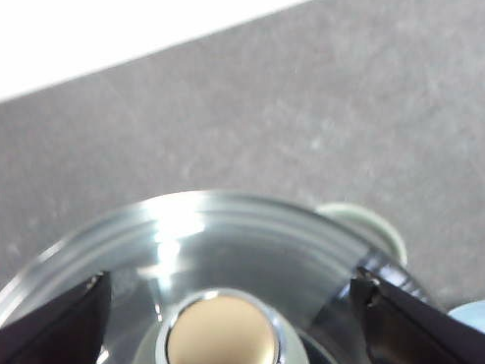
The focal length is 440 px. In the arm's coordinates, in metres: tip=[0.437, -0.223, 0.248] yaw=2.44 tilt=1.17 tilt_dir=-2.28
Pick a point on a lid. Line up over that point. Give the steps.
Lid: pixel (170, 247)
Spot straight below the gripper: (232, 350)
Error right in the image ≈ -0.038 m
Error up in the image ≈ 0.100 m
Image right, in the arm's axes = (cos(yaw), sin(yaw)) = (cos(2.44), sin(2.44)) = (-0.764, 0.645)
Image up, in the arm's axes = (-sin(yaw), cos(yaw)) = (-0.645, -0.764)
Move = error right × image right + error up × image up = -0.038 × (-0.764, 0.645) + 0.100 × (-0.645, -0.764) = (-0.035, -0.101) m
Target = tip + move = (0.437, -0.223) + (-0.035, -0.101) = (0.402, -0.324) m
Length of the move = √((-0.035)² + (-0.101)²) = 0.107 m
Lined up already (within 0.02 m)? 0.107 ≥ 0.02, so no
